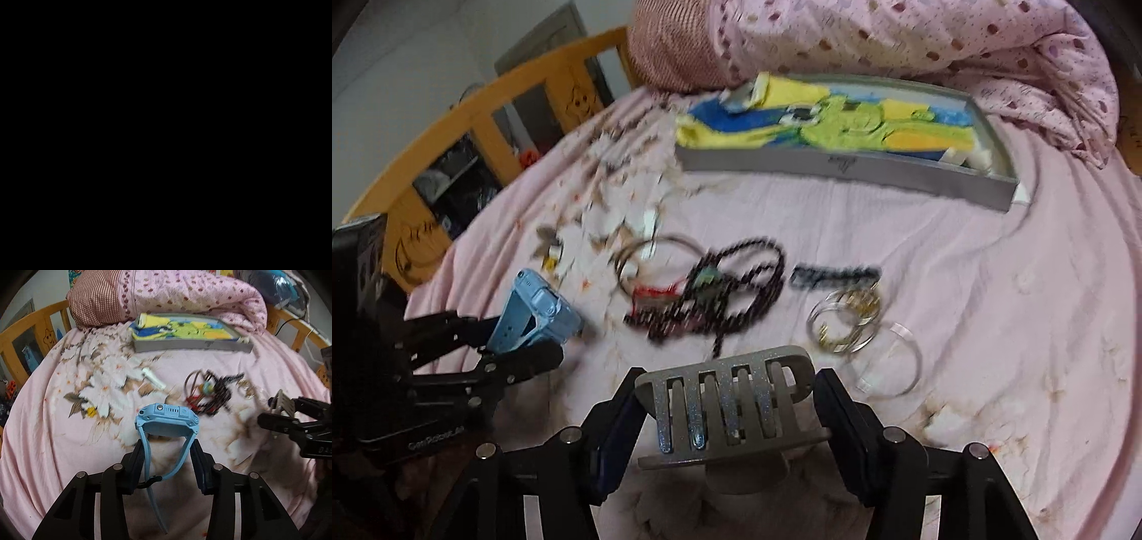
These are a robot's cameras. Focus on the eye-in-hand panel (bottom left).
[INFO] nearer item, pixel (75, 405) vs the blue plastic watch seen at (166, 419): the blue plastic watch seen at (166, 419)
[INFO] closer one (pixel (250, 373), pixel (179, 442)): pixel (179, 442)
[INFO] pixel (225, 315) to the blue plastic watch seen at (166, 419) straight line: 62.0 cm
[INFO] closest to lens, pixel (99, 459) or pixel (193, 422): pixel (193, 422)
[INFO] pixel (179, 442) to pixel (99, 459) straight line: 10.2 cm
[INFO] pixel (225, 315) camera range: 42.9 cm
[INFO] distance between pixel (250, 373) and pixel (193, 422): 23.7 cm
[INFO] pixel (176, 400) range from camera: 18.6 cm
